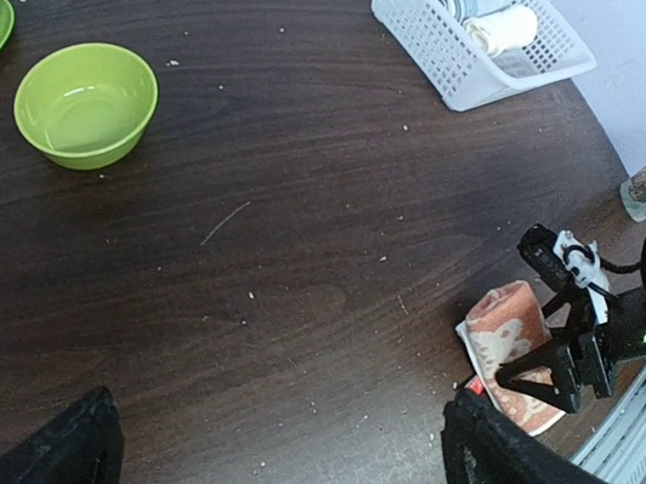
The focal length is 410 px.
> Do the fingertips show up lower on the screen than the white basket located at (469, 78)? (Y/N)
Y
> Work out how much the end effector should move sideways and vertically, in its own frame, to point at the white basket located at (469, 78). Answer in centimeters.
20.4 cm to the right and 4.9 cm up
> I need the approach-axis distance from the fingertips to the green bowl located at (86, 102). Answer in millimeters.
262 mm
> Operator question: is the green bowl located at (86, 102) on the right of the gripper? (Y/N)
N
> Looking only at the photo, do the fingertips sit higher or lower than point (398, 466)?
higher
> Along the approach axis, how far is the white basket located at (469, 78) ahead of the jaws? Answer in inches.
14.2 in
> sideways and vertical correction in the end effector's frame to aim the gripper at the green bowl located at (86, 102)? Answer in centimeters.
16.9 cm to the left and 3.6 cm up
